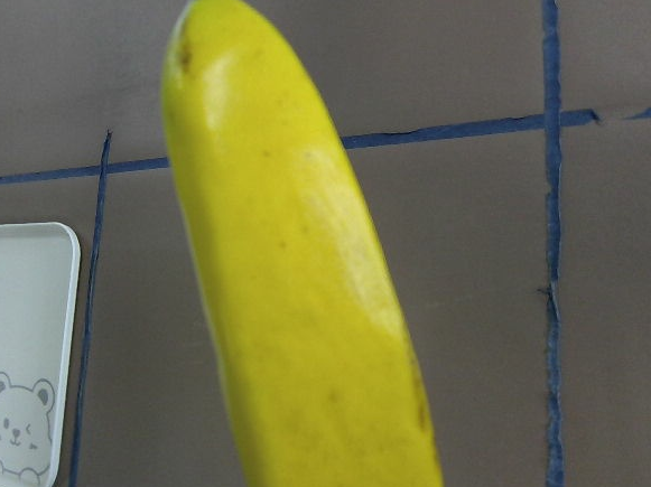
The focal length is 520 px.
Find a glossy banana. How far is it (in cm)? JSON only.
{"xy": [326, 401], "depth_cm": 11.7}
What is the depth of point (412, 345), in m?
0.358
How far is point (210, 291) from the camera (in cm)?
12.8
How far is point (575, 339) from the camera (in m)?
0.314
